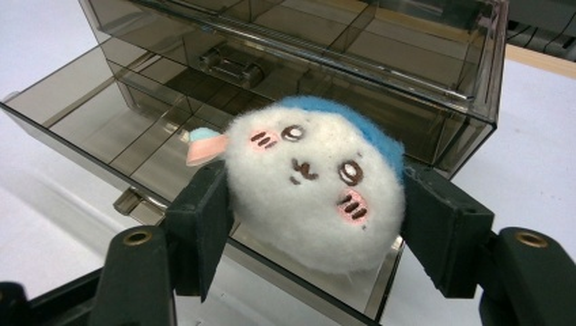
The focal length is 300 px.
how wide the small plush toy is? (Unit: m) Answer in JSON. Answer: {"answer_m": 0.055}
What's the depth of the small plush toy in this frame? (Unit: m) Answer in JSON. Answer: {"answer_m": 0.076}
